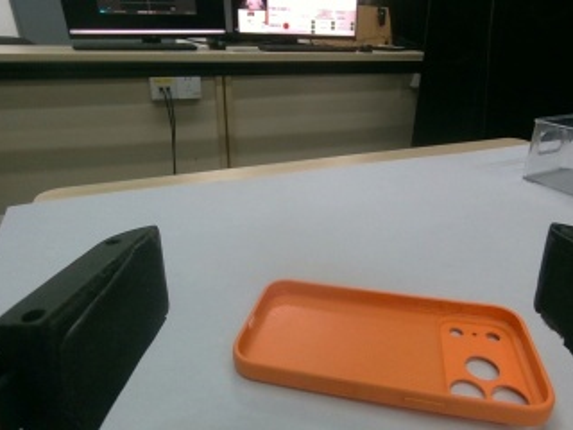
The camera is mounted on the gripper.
Input: How long is the orange phone case in reality? Measure in meters.
Output: Roughly 0.16 meters at its longest.
